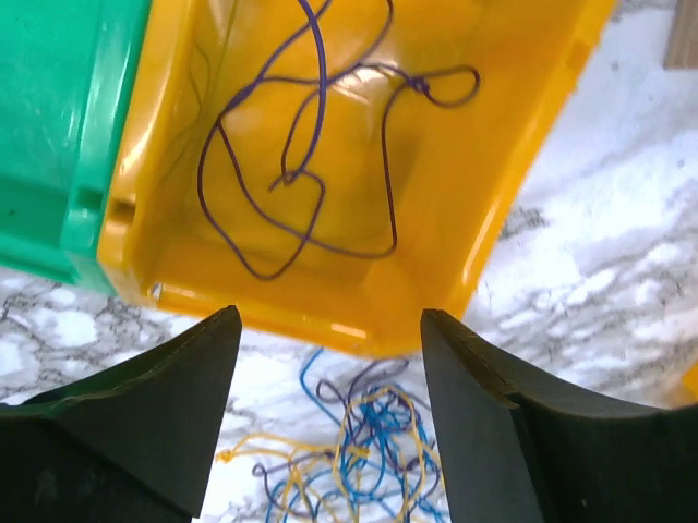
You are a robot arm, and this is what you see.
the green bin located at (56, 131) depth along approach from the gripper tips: 7.7 cm
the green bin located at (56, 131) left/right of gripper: left
